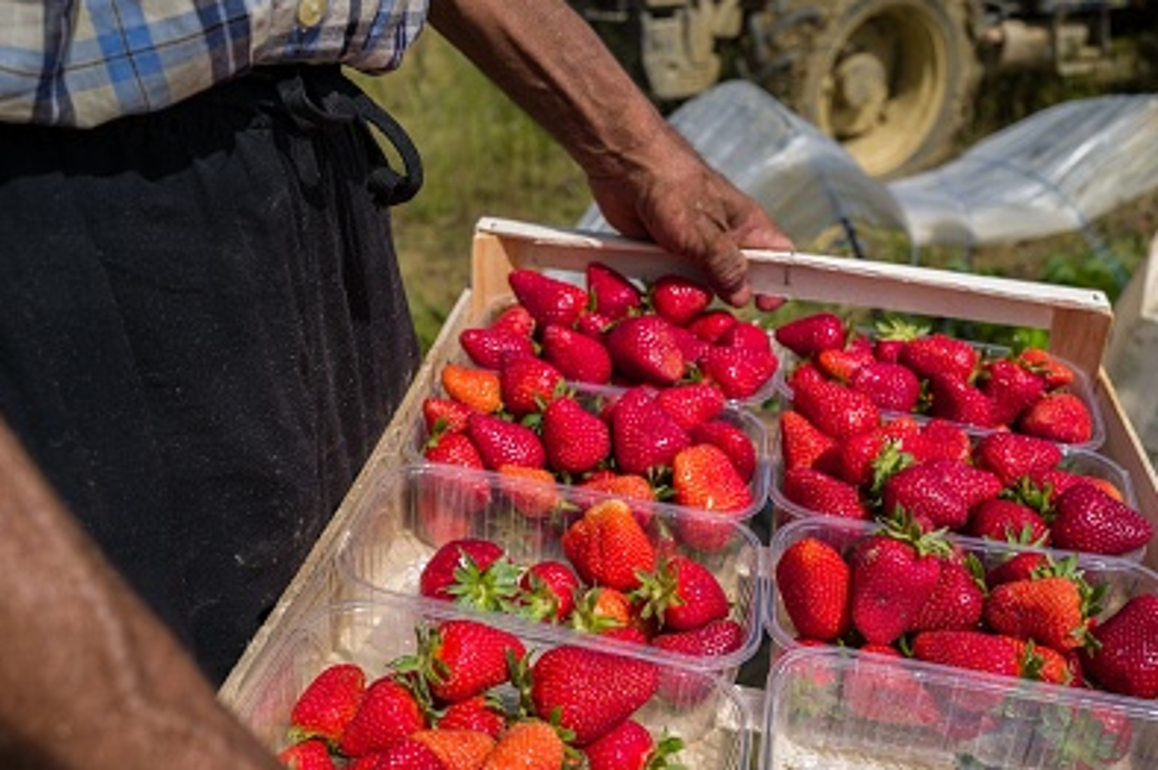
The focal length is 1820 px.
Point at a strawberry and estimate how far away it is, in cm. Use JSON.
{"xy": [589, 689], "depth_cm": 70.1}
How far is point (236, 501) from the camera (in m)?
0.734
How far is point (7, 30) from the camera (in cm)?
61.1
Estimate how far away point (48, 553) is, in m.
0.495
